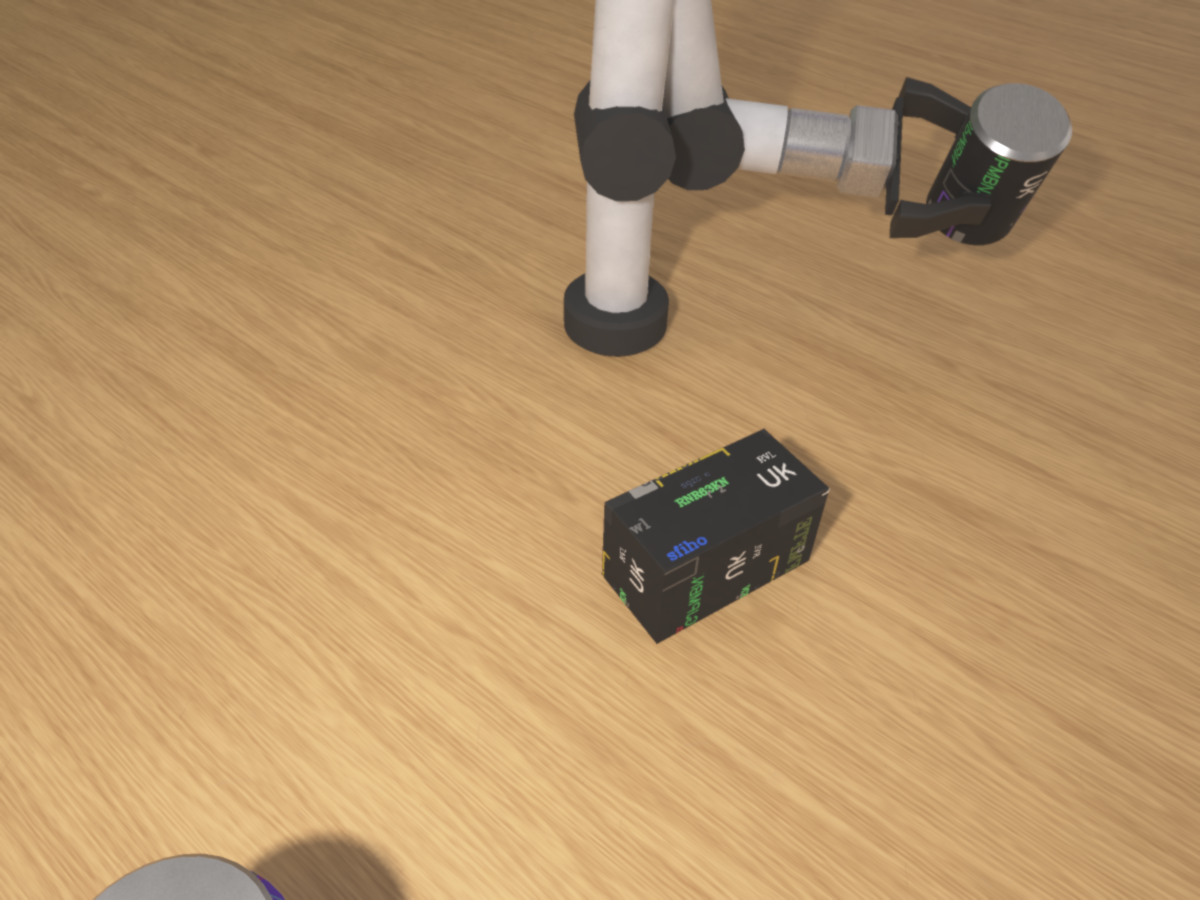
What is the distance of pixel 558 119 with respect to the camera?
109.9 cm

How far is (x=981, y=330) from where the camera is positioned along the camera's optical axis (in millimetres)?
823

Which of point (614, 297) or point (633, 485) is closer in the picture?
point (633, 485)

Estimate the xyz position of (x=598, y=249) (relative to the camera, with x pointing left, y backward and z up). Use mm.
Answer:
(1, -736, 158)

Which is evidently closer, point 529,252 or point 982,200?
point 982,200

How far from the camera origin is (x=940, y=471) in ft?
2.29

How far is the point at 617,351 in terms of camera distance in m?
0.78

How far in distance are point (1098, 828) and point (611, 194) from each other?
0.50m

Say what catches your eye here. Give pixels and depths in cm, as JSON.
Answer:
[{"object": "box", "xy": [710, 532], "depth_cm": 55.2}]

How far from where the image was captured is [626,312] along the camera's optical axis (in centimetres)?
77.1

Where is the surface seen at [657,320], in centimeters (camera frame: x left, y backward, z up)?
(-4.8, -77.3, 10.7)

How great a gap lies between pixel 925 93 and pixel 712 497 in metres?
0.41

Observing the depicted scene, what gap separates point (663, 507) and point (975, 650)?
0.715 feet

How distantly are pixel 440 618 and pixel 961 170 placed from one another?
0.51 metres

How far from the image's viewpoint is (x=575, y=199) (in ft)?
3.18

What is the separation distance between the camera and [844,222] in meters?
0.95

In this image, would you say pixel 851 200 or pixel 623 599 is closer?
pixel 623 599

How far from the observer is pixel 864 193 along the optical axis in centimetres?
74.1
